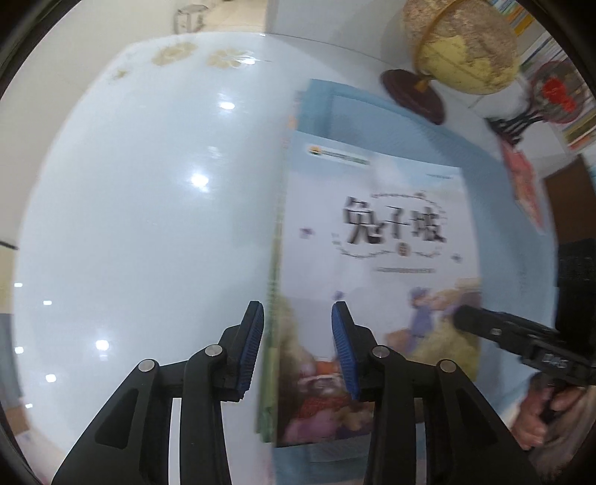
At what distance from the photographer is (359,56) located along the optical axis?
311 mm

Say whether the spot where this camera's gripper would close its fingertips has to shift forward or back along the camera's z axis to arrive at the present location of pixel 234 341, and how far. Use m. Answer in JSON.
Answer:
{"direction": "back", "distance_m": 0.046}

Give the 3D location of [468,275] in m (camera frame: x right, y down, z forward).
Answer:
(0.139, 0.022, 0.146)

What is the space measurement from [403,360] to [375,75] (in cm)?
42.4

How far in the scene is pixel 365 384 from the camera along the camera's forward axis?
2.57 inches

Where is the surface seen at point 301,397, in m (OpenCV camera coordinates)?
(0.004, 0.087, 0.113)

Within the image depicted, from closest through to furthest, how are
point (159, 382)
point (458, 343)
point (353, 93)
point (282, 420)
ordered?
1. point (159, 382)
2. point (282, 420)
3. point (458, 343)
4. point (353, 93)

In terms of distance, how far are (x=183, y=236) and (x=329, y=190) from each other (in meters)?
0.133

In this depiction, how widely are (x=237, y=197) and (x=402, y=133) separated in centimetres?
23.2

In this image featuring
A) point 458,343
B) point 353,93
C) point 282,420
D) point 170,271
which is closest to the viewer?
point 282,420

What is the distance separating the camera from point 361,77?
288 millimetres

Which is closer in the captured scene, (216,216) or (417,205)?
(417,205)

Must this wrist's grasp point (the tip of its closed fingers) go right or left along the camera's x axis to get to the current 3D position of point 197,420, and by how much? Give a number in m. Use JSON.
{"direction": "left", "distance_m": 0.026}

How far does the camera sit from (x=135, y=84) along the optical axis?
0.715ft

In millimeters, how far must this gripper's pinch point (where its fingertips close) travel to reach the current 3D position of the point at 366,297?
45

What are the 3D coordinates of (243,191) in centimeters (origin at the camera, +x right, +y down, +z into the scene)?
(-4.8, -5.3, 20.7)

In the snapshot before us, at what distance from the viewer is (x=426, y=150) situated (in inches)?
10.22

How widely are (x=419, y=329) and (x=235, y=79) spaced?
347 mm

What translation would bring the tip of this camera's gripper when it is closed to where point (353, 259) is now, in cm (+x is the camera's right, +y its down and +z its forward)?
(3.6, -2.8, 0.8)

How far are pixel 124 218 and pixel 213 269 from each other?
11.0 centimetres

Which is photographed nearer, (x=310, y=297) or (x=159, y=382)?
(x=159, y=382)

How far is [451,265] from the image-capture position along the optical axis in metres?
0.148

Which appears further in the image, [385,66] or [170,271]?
[385,66]

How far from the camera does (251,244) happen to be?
19.8 centimetres

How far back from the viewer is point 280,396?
0.367 feet

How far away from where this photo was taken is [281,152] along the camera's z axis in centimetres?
22.4

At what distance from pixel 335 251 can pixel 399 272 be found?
48 millimetres
